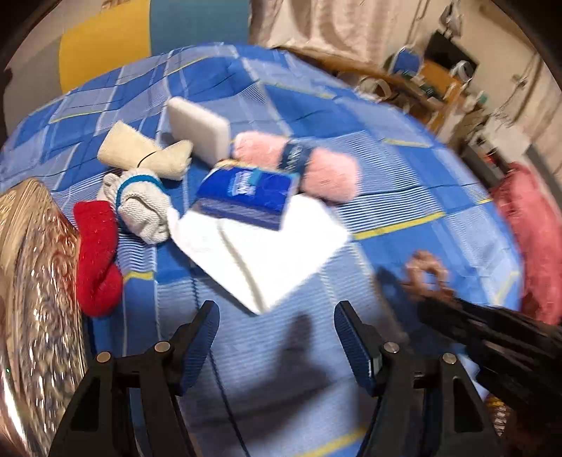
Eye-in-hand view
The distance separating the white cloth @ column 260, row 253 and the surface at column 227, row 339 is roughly 6.5 centimeters.
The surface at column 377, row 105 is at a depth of 39.8 centimeters.
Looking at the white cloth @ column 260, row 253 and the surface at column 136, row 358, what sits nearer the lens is the surface at column 136, row 358.
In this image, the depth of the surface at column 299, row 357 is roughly 12.9 centimeters.
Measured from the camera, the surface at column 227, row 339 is 13.1 centimeters away.
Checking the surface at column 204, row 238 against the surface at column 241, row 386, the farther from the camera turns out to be the surface at column 204, row 238.
